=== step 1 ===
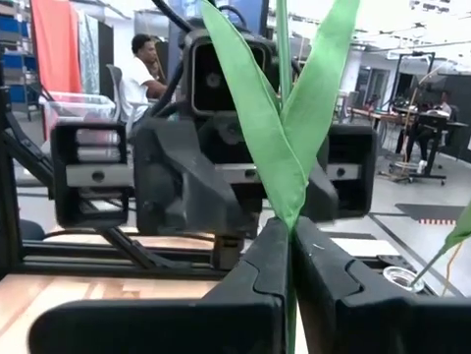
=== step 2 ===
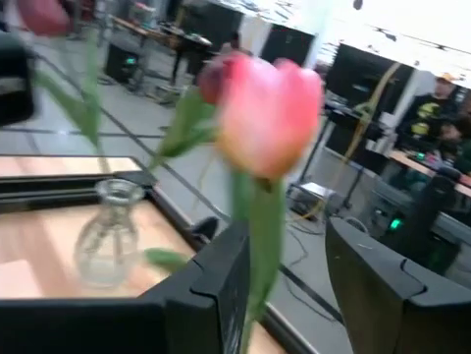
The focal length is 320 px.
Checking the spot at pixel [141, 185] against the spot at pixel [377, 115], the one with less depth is the spot at pixel [141, 185].
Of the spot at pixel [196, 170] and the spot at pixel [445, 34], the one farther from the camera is the spot at pixel [445, 34].
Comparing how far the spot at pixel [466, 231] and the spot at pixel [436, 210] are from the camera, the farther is the spot at pixel [466, 231].
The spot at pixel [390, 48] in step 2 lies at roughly 4.3m from the camera.
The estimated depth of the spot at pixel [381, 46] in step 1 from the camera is 4.9m.
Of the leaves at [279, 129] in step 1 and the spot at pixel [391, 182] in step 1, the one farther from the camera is the spot at pixel [391, 182] in step 1.
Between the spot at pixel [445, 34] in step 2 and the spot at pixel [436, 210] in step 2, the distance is 3.4m.
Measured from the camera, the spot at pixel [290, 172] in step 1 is 0.1m away.
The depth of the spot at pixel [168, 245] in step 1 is 0.7m.
